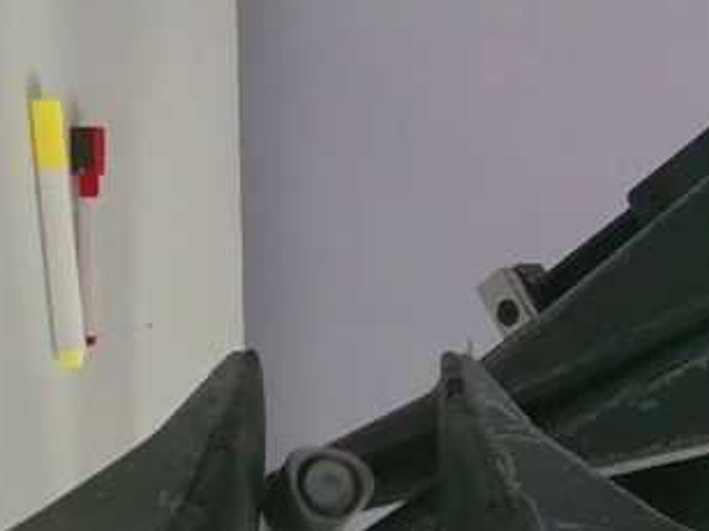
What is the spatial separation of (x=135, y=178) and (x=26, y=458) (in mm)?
169

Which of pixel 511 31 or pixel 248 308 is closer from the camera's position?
pixel 511 31

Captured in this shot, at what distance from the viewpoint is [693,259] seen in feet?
0.533

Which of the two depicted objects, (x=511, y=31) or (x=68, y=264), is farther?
(x=511, y=31)

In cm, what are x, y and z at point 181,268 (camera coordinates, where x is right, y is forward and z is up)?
(-10.6, 60.6, -0.2)

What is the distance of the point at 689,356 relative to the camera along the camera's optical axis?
15.7 cm

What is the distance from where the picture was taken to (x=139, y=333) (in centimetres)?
54.7

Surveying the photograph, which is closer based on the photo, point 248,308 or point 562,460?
point 562,460

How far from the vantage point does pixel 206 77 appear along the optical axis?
2.105ft

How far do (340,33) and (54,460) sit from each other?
1.334 ft

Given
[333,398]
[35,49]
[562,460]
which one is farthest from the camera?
[333,398]

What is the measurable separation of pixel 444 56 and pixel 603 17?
0.383ft

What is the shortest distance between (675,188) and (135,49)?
0.403 metres

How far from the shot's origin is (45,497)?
17.70 inches

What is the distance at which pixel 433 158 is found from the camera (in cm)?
74.1

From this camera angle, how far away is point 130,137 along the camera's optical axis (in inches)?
20.81

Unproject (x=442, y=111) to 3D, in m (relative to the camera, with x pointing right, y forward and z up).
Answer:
(0.065, 0.735, 0.114)

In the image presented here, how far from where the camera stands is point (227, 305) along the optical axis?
2.267 feet

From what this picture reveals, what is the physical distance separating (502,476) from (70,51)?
0.414m

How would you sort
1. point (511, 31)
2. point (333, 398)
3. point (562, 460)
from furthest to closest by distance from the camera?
point (333, 398)
point (511, 31)
point (562, 460)

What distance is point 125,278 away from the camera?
1.731ft

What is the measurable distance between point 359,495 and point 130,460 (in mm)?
50

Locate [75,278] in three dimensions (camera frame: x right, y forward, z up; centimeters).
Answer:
(-12.9, 45.8, -0.6)
